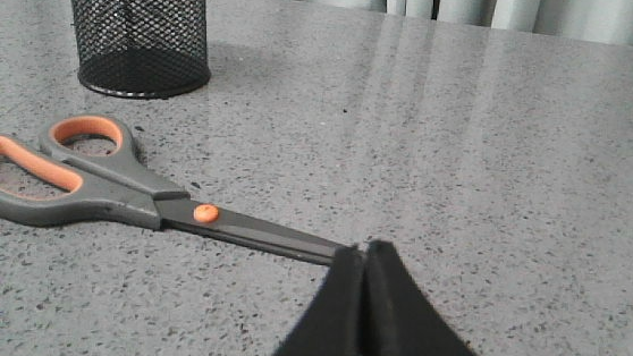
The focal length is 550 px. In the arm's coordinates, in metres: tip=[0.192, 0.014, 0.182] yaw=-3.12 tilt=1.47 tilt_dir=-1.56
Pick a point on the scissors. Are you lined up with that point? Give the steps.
Scissors: at (137, 193)
Spot straight below the gripper: below the image
Error right in the image ≈ -0.095 m
Error up in the image ≈ 0.118 m
Image right, in the arm's axes = (cos(yaw), sin(yaw)) = (cos(-3.12), sin(-3.12)) = (-1.000, -0.022)
Image up, in the arm's axes = (-sin(yaw), cos(yaw)) = (0.022, -1.000)
Move = error right × image right + error up × image up = -0.095 × (-1.000, -0.022) + 0.118 × (0.022, -1.000) = (0.098, -0.116) m
Target = tip + move = (0.192, 0.014) + (0.098, -0.116) = (0.290, -0.102) m
Length of the move = √(0.098² + (-0.116)²) = 0.152 m
Lined up (within 0.02 m)? 0.152 ≥ 0.02, so no
